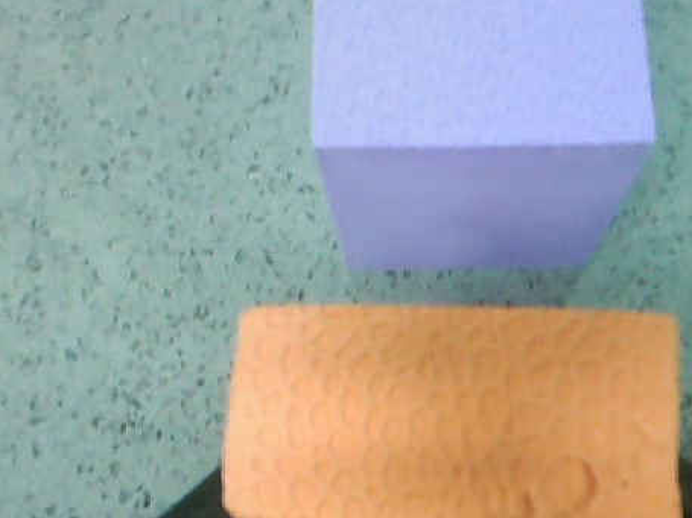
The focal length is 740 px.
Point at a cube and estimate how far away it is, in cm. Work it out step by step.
Position in the image: (484, 126)
Opposite edges: (314, 133), (654, 133)
Size in pixels = 654 - 314 = 340 px
Real size ≈ 6.0 cm
Depth = focal length × real size / size in pixels = 740 × 6.0 / 340 = 13.1 cm
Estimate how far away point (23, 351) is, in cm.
18.0
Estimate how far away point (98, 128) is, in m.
0.198
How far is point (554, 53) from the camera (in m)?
0.135
